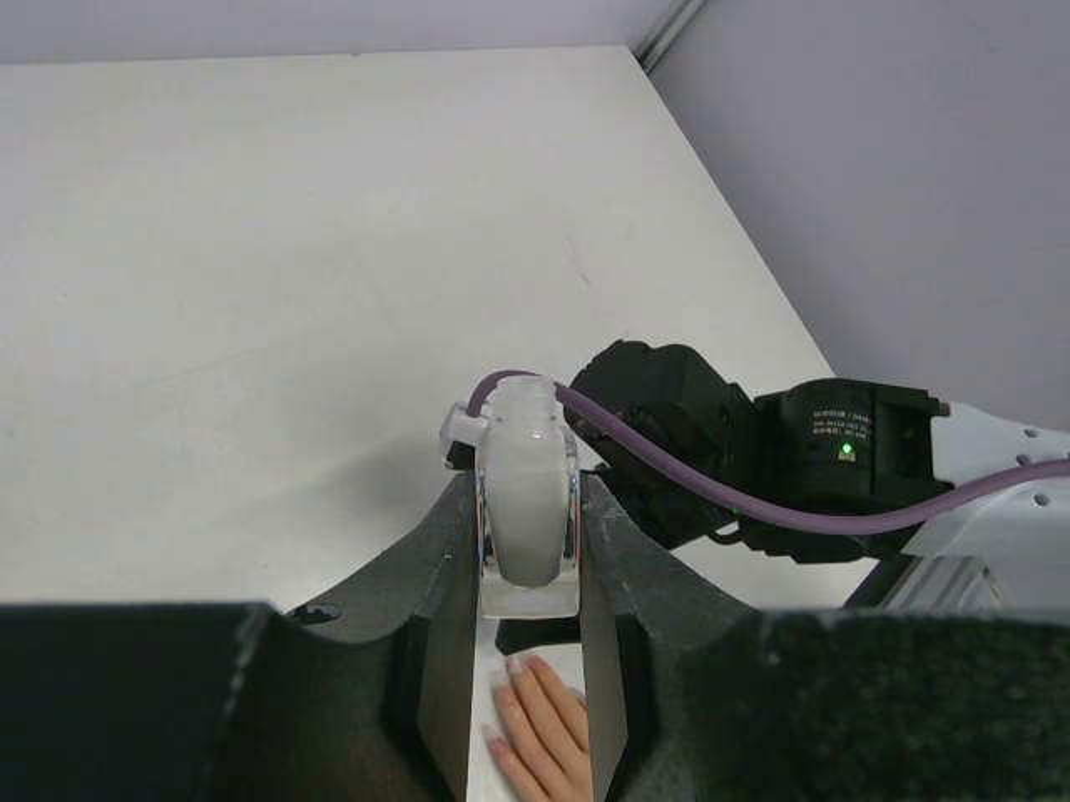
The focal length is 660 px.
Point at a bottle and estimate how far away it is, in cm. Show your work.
Pixel: (525, 451)
Opposite edges: (528, 376), (528, 617)
Size in the image = 617 - 376 = 241 px
Actual size: about 4.9 cm
Distance from the camera = focal length * actual size / size in the image = 660 * 4.9 / 241 = 13.4 cm
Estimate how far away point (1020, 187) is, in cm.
64.9
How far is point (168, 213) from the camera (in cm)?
46.5
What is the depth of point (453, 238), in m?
0.586
